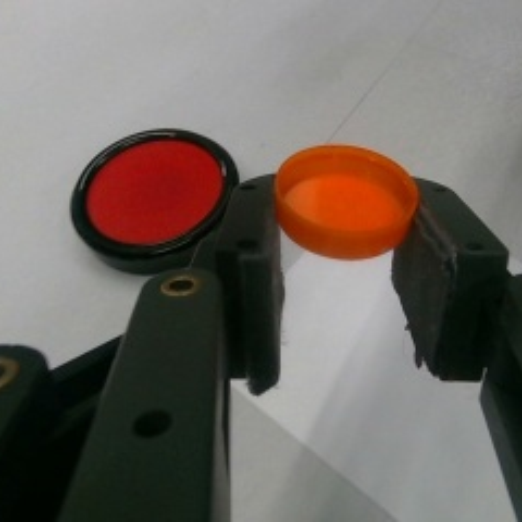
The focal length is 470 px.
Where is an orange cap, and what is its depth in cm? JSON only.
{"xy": [346, 201], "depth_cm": 8.6}
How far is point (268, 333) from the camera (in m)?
0.081
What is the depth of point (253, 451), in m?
0.151
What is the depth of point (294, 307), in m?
0.178
